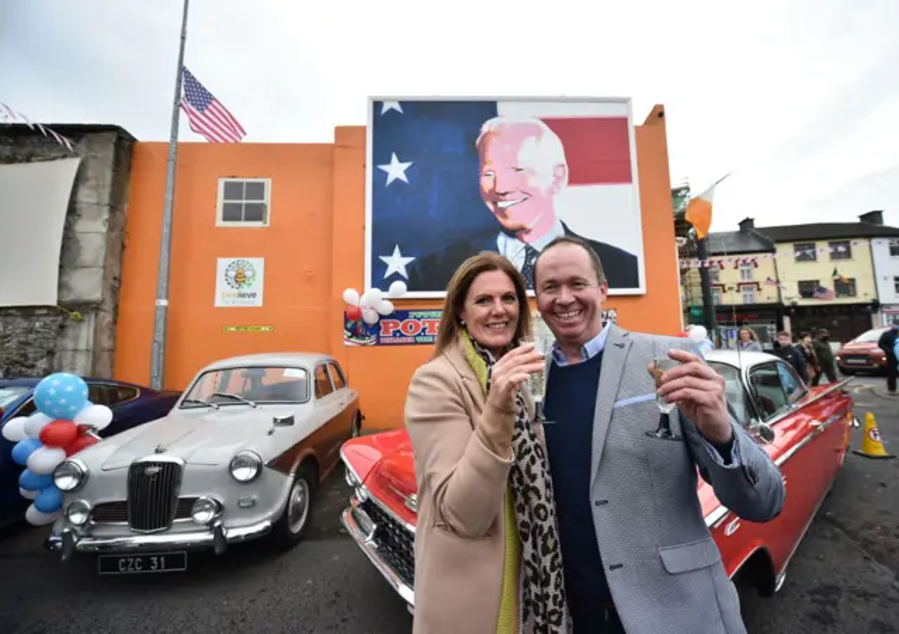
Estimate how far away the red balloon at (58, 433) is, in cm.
357.0
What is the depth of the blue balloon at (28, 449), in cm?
358.4
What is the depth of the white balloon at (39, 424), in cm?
365.0
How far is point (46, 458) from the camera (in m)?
3.453
